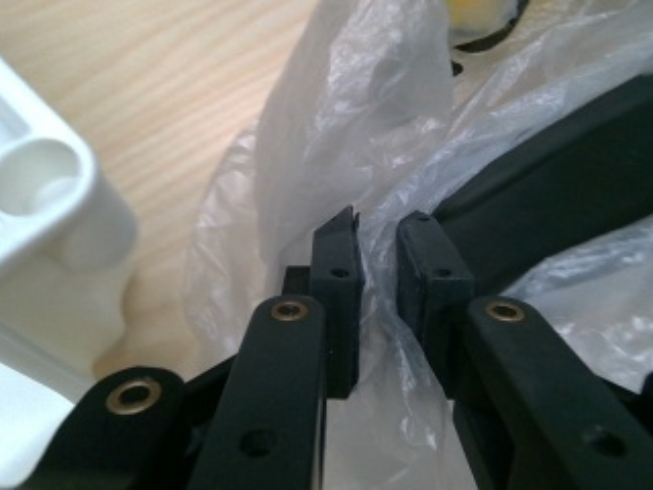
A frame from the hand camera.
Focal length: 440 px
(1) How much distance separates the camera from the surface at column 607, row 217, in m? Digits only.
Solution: 0.149
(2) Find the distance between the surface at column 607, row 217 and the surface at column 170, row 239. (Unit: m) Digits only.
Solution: 0.153
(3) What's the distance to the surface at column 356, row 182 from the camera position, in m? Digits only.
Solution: 0.110
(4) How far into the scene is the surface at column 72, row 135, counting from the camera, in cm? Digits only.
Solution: 7.8
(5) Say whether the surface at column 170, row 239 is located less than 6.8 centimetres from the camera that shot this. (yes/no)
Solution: no
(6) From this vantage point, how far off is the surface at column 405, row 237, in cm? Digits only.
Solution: 9.5
